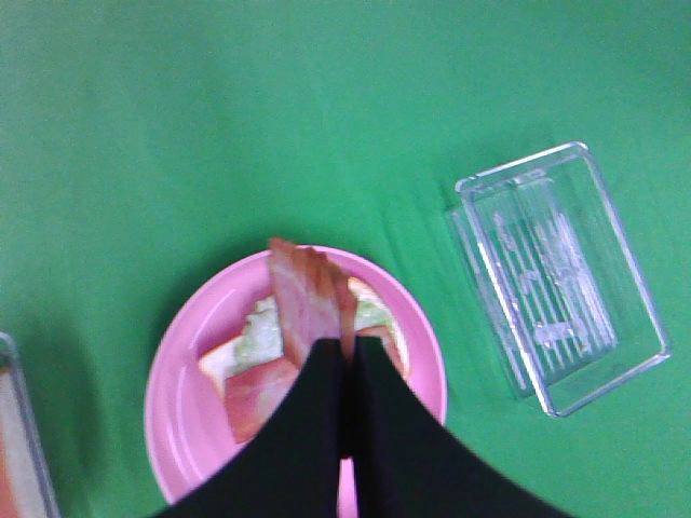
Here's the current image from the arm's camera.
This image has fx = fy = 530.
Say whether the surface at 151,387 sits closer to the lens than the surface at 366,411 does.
no
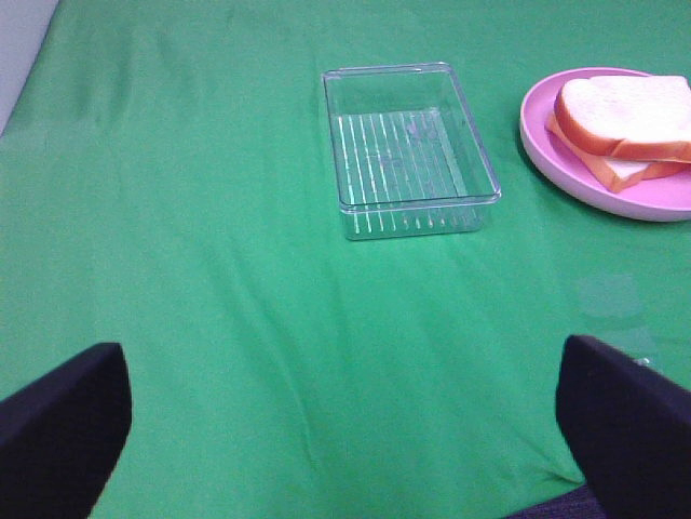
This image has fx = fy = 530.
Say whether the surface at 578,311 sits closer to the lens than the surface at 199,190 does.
yes
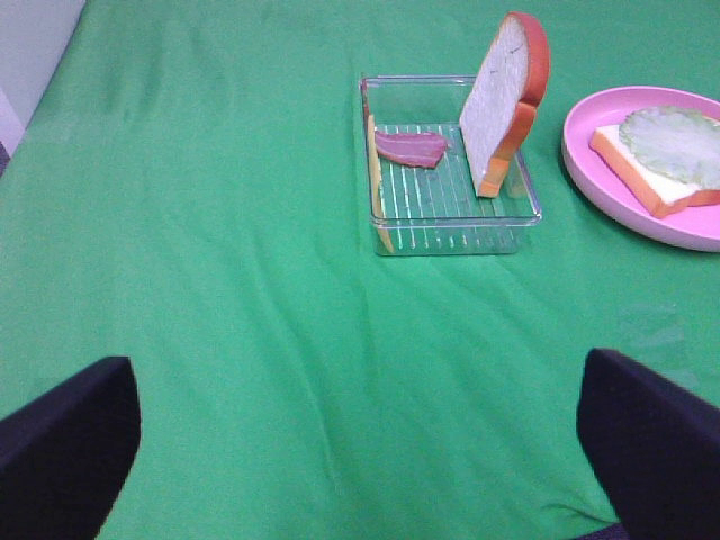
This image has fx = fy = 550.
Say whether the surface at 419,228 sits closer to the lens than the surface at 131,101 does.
yes
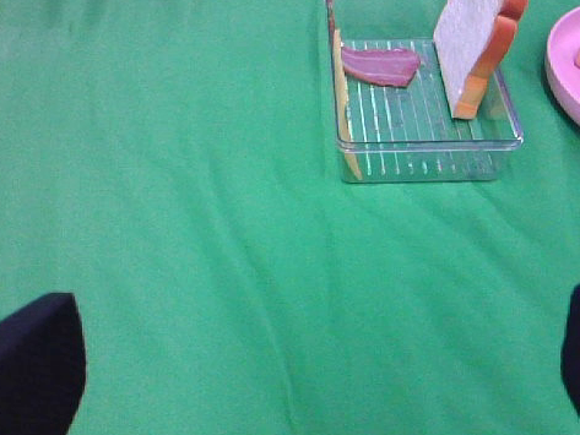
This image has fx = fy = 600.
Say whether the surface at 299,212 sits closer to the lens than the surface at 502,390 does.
no
